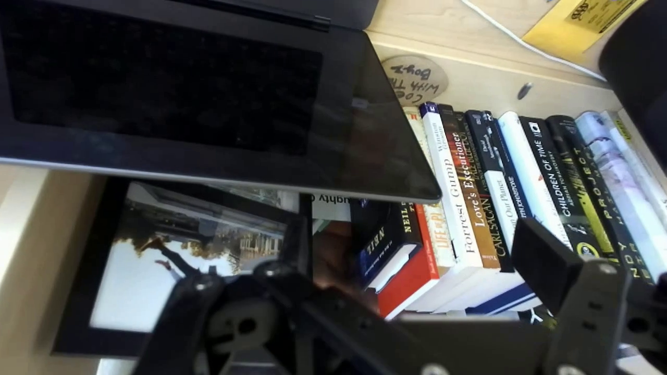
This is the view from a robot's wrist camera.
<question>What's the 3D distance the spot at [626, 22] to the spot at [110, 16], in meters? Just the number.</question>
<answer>0.489</answer>
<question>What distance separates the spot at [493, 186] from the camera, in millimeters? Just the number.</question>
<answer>427</answer>
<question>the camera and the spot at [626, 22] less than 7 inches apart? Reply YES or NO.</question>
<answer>NO</answer>
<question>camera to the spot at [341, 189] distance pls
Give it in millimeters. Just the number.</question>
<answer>192</answer>
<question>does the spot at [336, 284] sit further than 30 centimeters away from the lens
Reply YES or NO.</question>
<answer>YES</answer>
